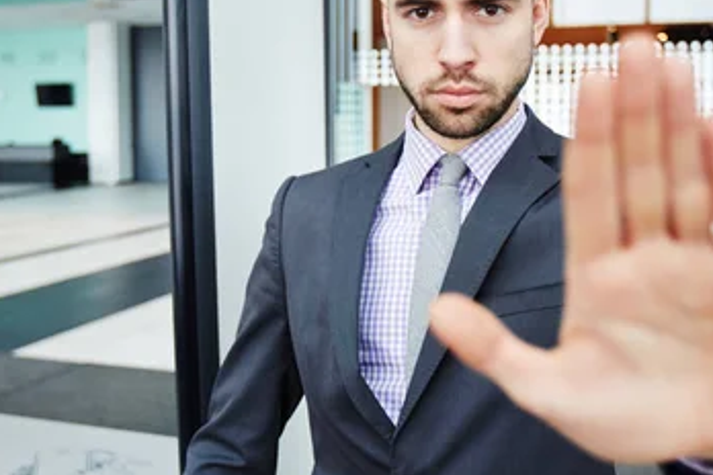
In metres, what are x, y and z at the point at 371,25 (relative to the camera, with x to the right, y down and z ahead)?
(0.21, -2.92, 10.71)

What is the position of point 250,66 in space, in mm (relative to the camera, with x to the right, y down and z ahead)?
(-247, -401, 1819)

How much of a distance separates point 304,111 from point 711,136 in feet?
5.39

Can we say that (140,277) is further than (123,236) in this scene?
No

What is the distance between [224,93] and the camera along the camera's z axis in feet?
5.60

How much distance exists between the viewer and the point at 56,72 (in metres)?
22.7

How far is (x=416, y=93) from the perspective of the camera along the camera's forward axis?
112 cm

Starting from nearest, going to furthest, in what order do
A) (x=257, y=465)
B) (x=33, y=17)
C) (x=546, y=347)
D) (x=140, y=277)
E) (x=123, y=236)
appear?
(x=546, y=347), (x=257, y=465), (x=140, y=277), (x=123, y=236), (x=33, y=17)

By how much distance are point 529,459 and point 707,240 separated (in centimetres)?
63

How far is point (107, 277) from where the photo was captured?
8580 millimetres

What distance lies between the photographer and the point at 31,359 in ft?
19.0

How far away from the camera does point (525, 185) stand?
1.12 m

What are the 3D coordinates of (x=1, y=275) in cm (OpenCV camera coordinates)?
(-396, 42, 870)

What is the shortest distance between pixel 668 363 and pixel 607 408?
0.05m

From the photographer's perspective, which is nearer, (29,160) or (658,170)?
(658,170)

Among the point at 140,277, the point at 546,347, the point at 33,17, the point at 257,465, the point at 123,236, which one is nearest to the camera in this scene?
the point at 546,347

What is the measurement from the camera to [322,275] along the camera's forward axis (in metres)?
1.22

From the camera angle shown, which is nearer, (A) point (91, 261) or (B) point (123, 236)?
(A) point (91, 261)

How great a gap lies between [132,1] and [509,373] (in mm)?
18880

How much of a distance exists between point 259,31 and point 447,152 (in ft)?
2.74

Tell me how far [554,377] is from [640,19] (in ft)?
35.2

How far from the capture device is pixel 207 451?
4.28 ft

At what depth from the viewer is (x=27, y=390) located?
5163 millimetres
